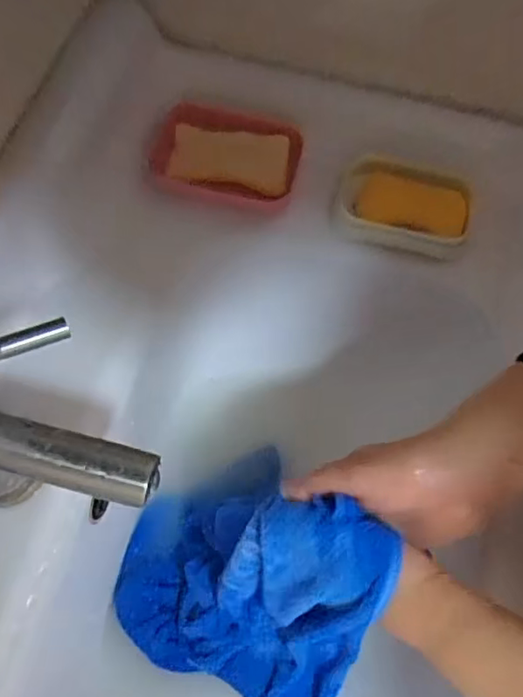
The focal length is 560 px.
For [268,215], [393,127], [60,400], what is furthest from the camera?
[393,127]

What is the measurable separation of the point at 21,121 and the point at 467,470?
40.1cm

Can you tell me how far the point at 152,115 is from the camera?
1.661 feet

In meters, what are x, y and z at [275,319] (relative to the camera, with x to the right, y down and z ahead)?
(0.013, -0.028, 0.531)

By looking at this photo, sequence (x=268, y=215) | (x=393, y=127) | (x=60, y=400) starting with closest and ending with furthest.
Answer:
(x=60, y=400), (x=268, y=215), (x=393, y=127)

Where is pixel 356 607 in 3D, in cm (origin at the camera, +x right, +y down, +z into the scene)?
(5.6, 15.4, 33.2)

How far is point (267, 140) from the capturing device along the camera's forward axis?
0.522 m

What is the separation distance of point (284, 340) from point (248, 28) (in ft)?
0.971

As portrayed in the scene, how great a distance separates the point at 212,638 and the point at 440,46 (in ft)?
1.704

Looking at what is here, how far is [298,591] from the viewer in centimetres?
36.4

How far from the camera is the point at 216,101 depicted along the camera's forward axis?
533 mm

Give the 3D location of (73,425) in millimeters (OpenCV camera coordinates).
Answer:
(-140, 58, 417)

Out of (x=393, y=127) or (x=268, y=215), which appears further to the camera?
(x=393, y=127)

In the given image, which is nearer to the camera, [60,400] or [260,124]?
[60,400]

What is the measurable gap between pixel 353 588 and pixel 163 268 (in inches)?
11.75

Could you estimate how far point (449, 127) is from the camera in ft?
1.724

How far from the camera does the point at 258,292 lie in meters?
0.517

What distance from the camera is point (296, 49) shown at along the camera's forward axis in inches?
20.98

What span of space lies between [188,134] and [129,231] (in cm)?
11.6

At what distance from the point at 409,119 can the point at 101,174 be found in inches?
11.41

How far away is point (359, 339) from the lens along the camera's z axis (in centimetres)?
53.8

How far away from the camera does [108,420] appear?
43.0 cm
